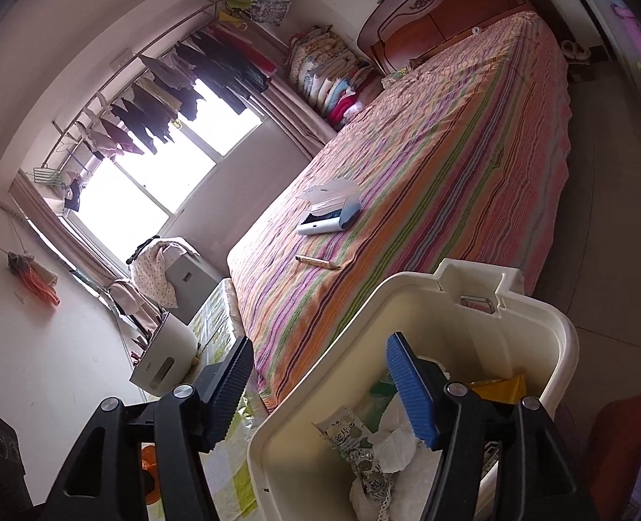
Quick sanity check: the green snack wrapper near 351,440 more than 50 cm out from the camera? nope
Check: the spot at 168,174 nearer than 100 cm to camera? nope
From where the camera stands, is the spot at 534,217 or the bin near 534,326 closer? the bin near 534,326
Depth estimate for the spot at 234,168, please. 263.2 cm
